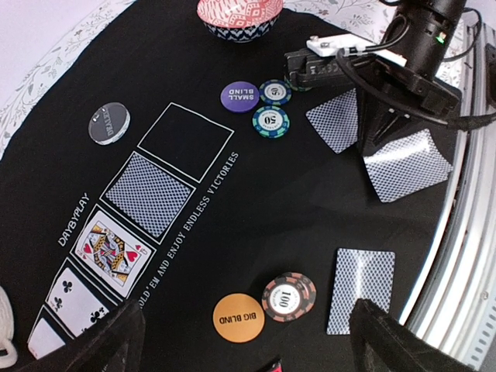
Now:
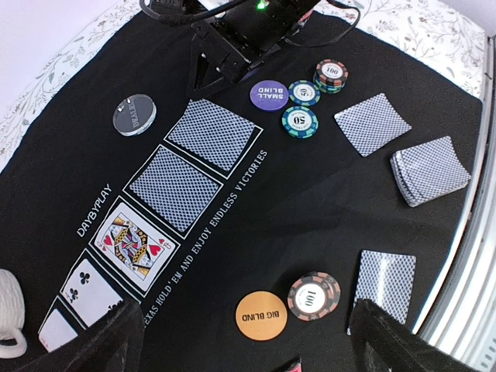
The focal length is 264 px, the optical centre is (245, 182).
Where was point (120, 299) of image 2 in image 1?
[102, 306]
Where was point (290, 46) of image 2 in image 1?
[260, 45]
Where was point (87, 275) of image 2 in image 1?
[70, 283]
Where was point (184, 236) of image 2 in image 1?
[159, 242]
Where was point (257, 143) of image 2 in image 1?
[228, 145]
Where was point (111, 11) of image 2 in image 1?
[87, 20]
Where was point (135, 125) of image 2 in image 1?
[109, 134]
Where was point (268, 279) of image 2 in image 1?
[243, 281]
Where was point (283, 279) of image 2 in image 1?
[258, 280]
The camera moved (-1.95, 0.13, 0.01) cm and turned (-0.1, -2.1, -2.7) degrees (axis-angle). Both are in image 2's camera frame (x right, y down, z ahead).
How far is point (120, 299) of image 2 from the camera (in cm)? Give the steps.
Same point in image 1: (102, 306)
Lens distortion: too large to triangulate
Depth ~ 24.1 cm
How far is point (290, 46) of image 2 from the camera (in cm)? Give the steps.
Same point in image 1: (260, 45)
Lens distortion: too large to triangulate
Depth ~ 33.7 cm
